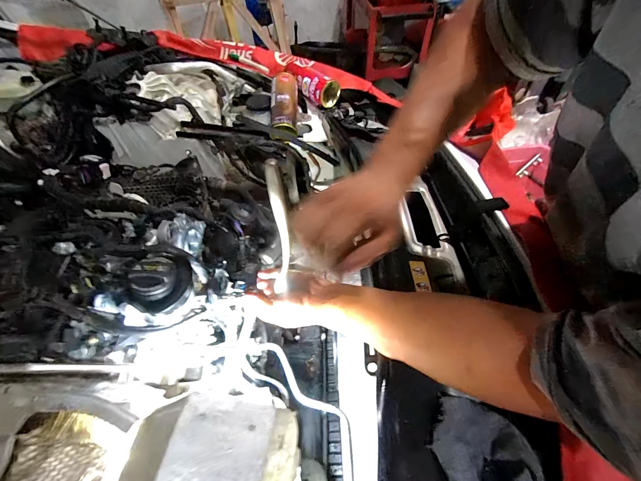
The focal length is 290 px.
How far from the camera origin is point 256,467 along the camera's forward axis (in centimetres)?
27.2

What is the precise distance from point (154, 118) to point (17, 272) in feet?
1.545

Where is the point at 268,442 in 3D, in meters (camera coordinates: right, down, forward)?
(-0.051, 0.198, 0.286)

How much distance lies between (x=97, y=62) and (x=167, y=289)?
24.85 inches

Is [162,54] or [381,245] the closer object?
[381,245]

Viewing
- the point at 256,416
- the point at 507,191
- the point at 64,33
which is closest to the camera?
the point at 256,416

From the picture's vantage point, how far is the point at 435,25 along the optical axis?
70.14 inches

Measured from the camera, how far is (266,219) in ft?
2.421

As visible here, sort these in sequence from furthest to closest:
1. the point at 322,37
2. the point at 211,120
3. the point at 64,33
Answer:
the point at 322,37
the point at 64,33
the point at 211,120

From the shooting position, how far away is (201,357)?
1.556 ft

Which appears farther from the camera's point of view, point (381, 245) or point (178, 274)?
point (178, 274)

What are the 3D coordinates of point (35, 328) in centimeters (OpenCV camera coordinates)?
(-32.3, 9.9, 33.1)

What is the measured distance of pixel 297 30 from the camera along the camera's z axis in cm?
220.2

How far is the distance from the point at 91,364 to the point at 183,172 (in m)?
0.462

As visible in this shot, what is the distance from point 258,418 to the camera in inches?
11.56

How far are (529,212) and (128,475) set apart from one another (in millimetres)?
703

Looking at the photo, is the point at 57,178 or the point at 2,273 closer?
the point at 2,273

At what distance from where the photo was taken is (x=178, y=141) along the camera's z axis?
718 mm

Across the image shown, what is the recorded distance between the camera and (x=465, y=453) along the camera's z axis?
321 millimetres

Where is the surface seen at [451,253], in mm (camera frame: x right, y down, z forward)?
(230, 23, 514)

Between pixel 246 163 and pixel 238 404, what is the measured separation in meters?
0.718

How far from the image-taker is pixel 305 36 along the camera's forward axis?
2.261 meters

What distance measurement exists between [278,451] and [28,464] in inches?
8.74
